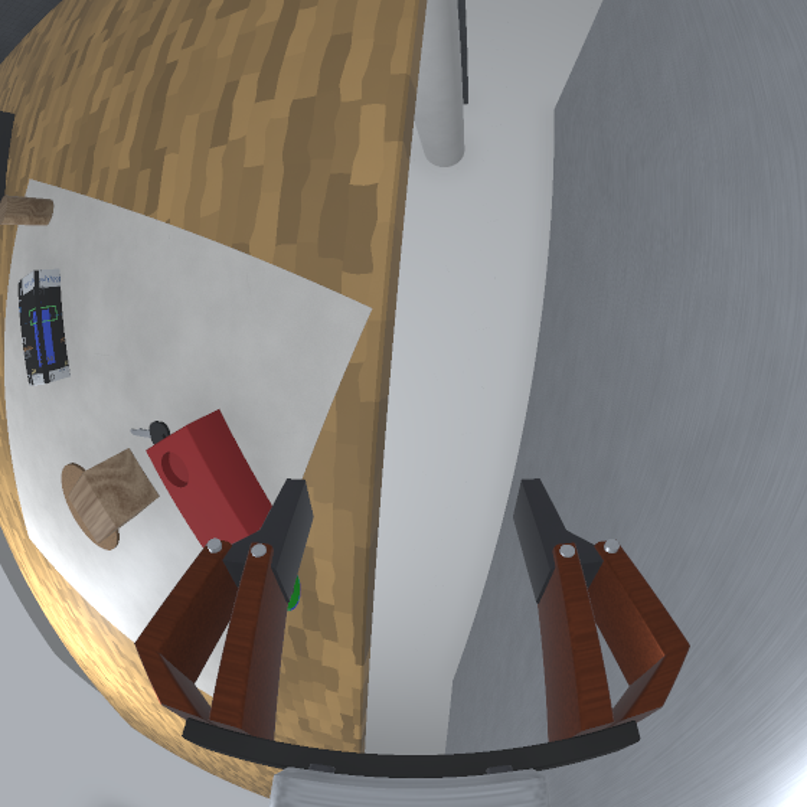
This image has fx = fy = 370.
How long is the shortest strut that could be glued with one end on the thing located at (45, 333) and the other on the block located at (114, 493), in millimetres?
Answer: 90 mm
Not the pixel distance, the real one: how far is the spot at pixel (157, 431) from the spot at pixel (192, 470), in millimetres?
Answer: 66 mm
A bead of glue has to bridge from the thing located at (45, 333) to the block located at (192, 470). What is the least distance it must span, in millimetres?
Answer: 144 mm
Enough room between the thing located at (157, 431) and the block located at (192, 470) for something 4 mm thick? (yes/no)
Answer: Yes
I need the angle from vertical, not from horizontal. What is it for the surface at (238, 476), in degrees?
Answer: 0°
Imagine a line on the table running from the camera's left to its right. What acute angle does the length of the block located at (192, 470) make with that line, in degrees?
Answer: 65°
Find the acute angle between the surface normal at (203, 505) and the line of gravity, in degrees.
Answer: 0°
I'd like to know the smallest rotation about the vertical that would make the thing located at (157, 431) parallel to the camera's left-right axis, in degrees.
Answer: 1°
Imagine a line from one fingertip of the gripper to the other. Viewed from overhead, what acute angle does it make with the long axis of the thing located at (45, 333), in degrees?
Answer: 87°
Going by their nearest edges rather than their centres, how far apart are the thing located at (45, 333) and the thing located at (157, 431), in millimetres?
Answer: 95 mm
